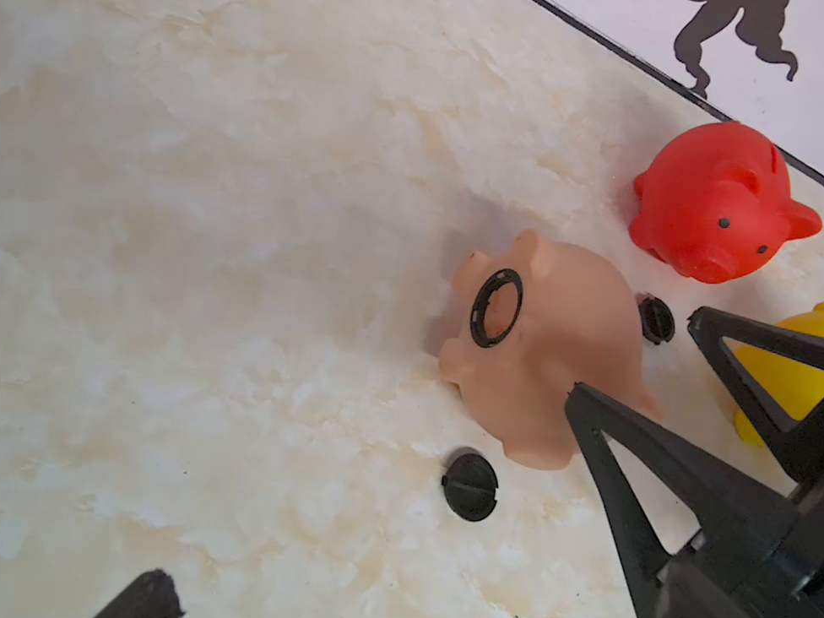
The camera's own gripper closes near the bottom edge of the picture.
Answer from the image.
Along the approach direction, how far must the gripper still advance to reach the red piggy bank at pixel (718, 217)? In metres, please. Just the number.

0.316

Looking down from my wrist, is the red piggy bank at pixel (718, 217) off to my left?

nope

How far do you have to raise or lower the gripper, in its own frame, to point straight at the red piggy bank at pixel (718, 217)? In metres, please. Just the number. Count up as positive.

-0.055

